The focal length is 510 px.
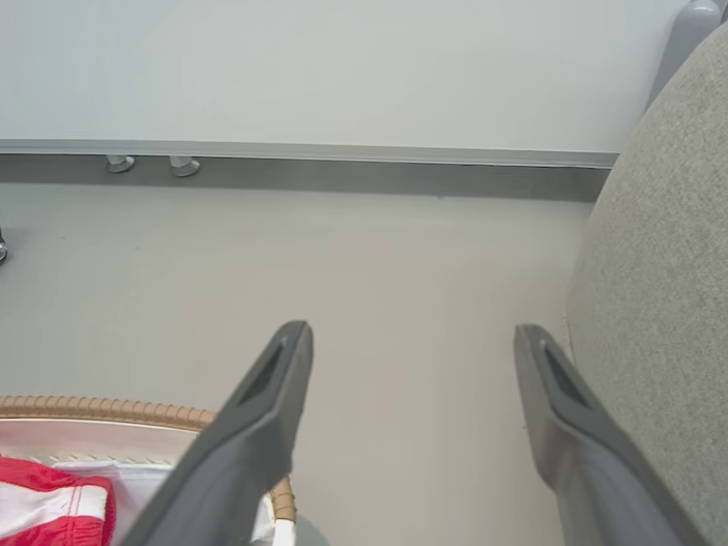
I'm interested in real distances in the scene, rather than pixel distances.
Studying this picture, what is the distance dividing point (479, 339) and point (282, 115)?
324 mm

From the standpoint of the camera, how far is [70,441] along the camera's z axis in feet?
1.01

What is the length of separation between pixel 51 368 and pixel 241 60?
0.35 metres

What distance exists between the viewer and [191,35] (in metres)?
0.52

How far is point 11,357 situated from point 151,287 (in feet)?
0.47

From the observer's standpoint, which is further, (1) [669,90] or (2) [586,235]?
(2) [586,235]

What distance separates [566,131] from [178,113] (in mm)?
427

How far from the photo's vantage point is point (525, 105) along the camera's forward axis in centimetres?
52.5

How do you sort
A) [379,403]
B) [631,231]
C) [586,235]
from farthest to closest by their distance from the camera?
[379,403] → [586,235] → [631,231]

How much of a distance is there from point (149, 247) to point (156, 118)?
14.6cm

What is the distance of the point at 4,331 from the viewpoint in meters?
0.53

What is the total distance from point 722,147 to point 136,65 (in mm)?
552

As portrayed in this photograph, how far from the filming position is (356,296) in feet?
1.72

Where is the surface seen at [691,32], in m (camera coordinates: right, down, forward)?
(0.292, -0.215, 0.439)

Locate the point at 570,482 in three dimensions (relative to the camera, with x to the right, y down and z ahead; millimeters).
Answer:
(32, 33, 76)

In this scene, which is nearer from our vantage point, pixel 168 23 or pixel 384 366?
pixel 384 366

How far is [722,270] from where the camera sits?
6.69 inches

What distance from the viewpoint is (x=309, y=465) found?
0.40 m

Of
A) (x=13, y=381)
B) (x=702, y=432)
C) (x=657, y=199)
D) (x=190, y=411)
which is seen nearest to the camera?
(x=702, y=432)

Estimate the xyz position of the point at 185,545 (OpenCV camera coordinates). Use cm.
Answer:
(-2.2, 3.4, 6.3)

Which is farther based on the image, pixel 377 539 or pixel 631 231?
pixel 377 539

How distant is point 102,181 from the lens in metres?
0.70

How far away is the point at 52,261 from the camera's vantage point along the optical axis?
0.60 m
